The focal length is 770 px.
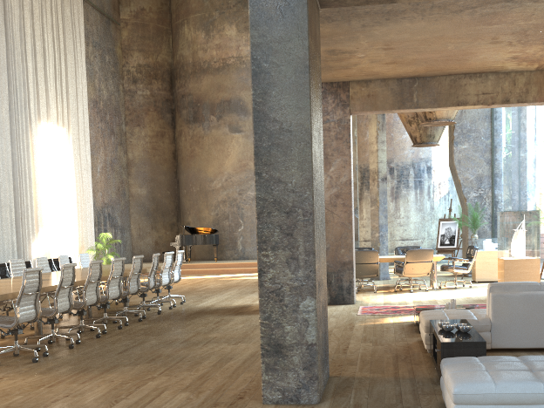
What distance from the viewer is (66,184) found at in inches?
878

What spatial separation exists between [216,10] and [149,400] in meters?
23.1

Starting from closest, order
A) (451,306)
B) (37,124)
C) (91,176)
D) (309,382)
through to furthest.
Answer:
1. (309,382)
2. (451,306)
3. (37,124)
4. (91,176)

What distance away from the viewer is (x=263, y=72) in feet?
19.3

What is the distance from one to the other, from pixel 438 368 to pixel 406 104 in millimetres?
7519

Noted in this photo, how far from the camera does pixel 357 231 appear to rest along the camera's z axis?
66.6 feet

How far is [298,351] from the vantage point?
19.0 feet

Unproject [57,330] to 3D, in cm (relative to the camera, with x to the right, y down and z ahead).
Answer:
(-288, 170, 1021)

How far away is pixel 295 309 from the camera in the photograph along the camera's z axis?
5800mm

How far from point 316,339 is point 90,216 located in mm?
19086

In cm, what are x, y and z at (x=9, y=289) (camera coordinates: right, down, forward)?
(-303, 99, 879)

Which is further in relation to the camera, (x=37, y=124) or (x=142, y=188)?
(x=142, y=188)

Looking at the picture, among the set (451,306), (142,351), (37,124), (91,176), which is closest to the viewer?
(142,351)

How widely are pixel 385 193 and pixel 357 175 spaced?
1165 mm

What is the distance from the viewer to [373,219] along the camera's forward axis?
19.5m

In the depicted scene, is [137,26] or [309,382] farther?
[137,26]

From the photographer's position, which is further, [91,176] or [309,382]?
[91,176]

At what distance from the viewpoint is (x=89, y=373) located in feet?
24.3

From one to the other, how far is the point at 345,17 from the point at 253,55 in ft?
12.8

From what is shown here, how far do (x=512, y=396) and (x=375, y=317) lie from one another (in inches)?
263

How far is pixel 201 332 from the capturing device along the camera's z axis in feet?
33.6

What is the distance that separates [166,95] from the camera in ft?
96.1

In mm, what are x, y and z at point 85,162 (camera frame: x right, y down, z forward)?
(-5678, -1234, 23784)
